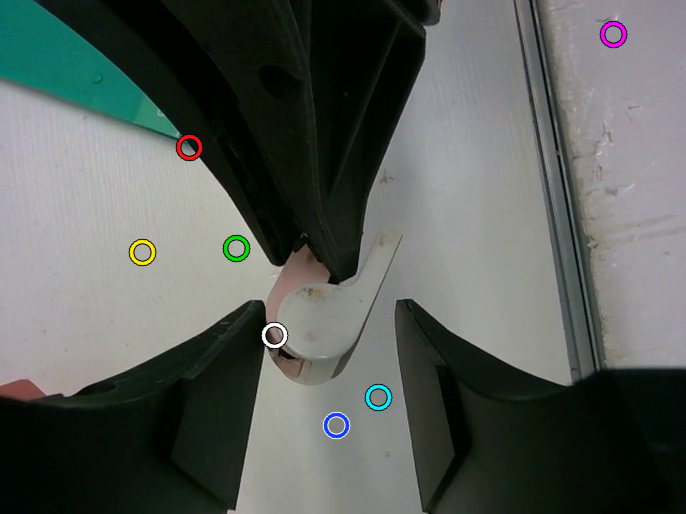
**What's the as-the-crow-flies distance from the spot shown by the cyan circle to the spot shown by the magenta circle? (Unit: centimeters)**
31.7 cm

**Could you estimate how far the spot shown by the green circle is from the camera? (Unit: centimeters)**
31.0 cm

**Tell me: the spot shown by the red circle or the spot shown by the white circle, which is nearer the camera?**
the spot shown by the white circle

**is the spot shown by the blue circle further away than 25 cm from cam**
yes

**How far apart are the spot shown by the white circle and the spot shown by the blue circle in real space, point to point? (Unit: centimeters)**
21.3 cm

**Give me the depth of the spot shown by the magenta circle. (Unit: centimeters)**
30.2 cm

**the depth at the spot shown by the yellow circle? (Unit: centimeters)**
30.9 cm

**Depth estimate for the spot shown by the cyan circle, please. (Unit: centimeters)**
31.1 cm

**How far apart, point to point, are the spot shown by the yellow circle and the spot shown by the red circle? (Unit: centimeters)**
8.5 cm

